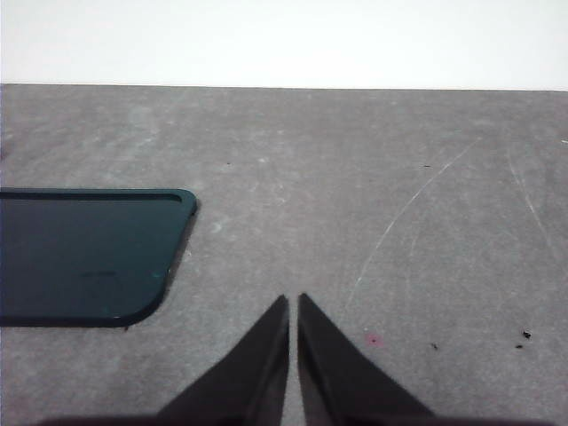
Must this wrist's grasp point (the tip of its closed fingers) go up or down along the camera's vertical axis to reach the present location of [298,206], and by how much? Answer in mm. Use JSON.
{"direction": "up", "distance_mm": 35}

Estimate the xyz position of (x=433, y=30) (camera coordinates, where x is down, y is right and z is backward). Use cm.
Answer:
(-28.3, 22.2, -62.7)

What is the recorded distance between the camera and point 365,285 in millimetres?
291

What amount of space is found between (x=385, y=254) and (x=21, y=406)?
10.02 inches

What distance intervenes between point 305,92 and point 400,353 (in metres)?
0.508

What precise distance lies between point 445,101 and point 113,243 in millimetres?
528

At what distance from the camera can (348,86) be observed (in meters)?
0.677

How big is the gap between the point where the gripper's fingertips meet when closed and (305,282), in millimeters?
172

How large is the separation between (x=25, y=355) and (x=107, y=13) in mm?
567

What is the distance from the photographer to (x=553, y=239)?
338 millimetres

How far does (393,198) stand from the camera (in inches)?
15.35

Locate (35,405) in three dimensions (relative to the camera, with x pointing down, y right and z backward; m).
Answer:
(0.104, -0.137, -0.214)

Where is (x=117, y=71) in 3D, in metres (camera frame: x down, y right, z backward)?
(-0.235, -0.291, -0.674)

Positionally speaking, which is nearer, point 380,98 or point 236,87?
point 380,98

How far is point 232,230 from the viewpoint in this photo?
1.139ft

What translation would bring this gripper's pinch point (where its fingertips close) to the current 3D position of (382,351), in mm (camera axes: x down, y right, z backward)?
(55, 54, -121)

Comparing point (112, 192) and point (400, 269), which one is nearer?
point (400, 269)

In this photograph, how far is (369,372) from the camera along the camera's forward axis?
79 millimetres

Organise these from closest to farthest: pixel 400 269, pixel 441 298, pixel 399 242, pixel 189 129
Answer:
pixel 441 298, pixel 400 269, pixel 399 242, pixel 189 129

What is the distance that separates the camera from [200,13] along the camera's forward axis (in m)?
0.623

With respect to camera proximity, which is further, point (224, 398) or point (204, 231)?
point (204, 231)

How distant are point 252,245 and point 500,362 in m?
0.191

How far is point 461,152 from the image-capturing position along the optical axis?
1.565 ft

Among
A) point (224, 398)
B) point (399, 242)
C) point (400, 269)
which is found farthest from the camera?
point (399, 242)

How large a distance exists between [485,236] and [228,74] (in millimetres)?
494

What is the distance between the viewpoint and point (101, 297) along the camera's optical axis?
0.905 feet

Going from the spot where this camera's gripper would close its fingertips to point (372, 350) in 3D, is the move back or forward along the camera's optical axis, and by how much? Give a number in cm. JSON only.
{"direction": "forward", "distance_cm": 12.2}
